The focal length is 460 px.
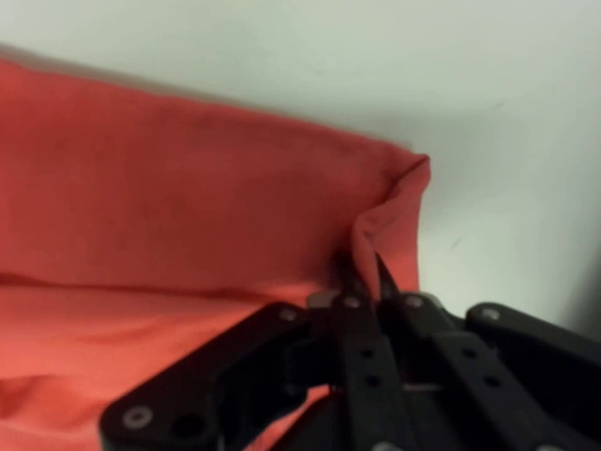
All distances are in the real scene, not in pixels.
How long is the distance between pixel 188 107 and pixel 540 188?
14.7 centimetres

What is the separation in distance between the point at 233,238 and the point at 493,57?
0.354ft

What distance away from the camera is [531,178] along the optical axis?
0.19 meters

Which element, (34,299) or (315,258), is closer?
(34,299)

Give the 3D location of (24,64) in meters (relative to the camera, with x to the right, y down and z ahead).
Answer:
(-0.074, -0.043, 0.118)

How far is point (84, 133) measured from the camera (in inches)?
4.92

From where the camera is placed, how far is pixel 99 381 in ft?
0.50

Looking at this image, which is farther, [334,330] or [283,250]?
[283,250]

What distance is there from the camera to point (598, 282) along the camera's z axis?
23.6 centimetres

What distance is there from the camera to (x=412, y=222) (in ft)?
0.54

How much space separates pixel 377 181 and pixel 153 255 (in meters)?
0.08

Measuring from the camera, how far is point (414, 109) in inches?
6.36

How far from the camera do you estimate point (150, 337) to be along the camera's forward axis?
0.488ft

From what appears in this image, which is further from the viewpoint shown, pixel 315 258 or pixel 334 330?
pixel 315 258

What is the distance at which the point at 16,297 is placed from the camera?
13.1 cm

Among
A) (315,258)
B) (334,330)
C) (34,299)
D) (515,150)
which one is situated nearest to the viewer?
(334,330)

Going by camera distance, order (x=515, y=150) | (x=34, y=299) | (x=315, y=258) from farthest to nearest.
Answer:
1. (x=515, y=150)
2. (x=315, y=258)
3. (x=34, y=299)

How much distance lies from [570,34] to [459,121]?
47 millimetres

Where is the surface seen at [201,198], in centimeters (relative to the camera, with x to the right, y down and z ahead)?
(-3.1, -0.8, 14.3)

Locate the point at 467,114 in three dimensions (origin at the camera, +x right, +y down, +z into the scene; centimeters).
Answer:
(5.9, -4.0, 16.9)

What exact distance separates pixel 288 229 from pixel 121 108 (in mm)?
64

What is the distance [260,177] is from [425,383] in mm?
77

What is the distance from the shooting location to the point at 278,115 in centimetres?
14.4
